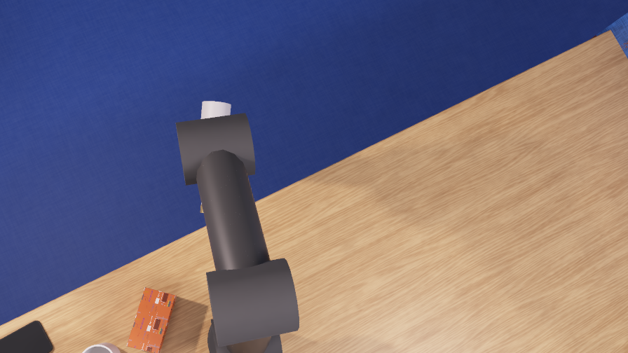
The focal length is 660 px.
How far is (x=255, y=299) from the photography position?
0.92 m

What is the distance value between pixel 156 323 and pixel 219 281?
453 millimetres

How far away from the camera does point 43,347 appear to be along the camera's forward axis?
1.33m

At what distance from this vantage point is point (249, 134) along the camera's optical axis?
3.549 ft

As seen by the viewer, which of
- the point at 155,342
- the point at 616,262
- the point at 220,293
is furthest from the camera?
the point at 616,262

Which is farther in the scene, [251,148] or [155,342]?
[155,342]

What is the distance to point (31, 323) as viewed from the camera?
134.0 cm

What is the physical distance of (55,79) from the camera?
216.6 cm

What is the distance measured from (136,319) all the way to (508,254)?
84.3 centimetres

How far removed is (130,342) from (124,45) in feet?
4.04

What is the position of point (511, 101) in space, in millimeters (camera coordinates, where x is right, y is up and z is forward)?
(484, 183, 1629)

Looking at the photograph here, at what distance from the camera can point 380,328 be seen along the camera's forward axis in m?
1.46

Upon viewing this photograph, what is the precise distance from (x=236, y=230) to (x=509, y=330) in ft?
2.66

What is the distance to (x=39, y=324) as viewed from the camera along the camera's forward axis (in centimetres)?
134.2

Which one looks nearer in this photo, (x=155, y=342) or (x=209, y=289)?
(x=209, y=289)

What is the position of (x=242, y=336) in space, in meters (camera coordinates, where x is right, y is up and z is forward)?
(-0.100, -0.224, 0.928)

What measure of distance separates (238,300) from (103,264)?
1290 mm

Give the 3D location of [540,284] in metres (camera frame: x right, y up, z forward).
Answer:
(0.526, -0.250, 1.545)

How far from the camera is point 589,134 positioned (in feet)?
5.40

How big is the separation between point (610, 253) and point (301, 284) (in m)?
0.75

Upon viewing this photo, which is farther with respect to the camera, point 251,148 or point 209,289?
point 251,148

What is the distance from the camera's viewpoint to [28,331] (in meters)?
1.34

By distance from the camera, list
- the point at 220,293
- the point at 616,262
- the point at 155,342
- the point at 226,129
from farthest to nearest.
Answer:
the point at 616,262, the point at 155,342, the point at 226,129, the point at 220,293
